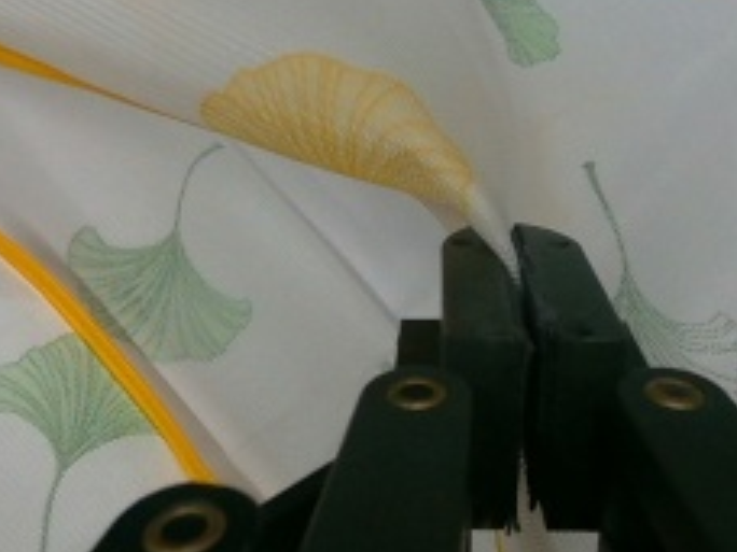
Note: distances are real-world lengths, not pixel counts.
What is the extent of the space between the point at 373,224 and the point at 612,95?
8.5 cm

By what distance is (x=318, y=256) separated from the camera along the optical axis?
0.637 ft

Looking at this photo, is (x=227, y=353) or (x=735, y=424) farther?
(x=227, y=353)

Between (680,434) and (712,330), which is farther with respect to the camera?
(712,330)

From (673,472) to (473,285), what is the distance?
0.126ft

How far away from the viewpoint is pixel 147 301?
0.633 feet

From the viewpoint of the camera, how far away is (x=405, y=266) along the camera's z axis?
190 millimetres

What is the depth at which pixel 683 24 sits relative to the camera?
0.702 ft

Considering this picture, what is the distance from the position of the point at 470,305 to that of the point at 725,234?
137 millimetres

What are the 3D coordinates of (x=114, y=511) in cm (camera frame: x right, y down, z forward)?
(-6.0, 5.6, 17.8)

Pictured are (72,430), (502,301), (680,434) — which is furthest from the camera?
(72,430)

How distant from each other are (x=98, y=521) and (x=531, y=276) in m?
0.133

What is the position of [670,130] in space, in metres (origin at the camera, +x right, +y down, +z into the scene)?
(0.092, -0.044, 0.203)

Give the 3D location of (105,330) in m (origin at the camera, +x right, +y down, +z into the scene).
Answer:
(-0.067, 0.014, 0.191)

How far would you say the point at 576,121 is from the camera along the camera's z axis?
205 millimetres

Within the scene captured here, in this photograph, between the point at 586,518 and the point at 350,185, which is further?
the point at 350,185

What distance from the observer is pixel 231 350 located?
0.188 m

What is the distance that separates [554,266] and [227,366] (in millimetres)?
113

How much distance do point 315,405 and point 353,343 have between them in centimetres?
1.8

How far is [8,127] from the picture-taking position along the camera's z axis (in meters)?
0.208

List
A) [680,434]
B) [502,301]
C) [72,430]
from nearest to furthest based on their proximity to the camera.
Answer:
[680,434] < [502,301] < [72,430]

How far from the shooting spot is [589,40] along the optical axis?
213 mm

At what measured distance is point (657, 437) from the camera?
2.58 inches
